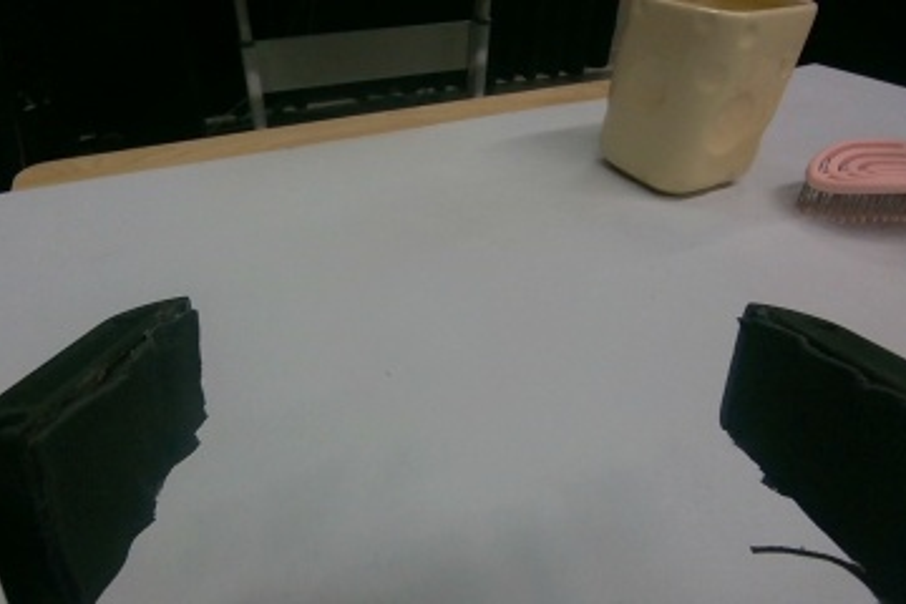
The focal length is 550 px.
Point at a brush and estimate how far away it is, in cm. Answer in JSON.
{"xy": [877, 177], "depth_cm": 32.0}
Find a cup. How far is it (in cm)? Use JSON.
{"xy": [700, 89], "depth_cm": 31.1}
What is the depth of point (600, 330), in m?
0.256
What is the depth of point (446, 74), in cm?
188.4
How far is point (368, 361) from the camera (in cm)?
23.9
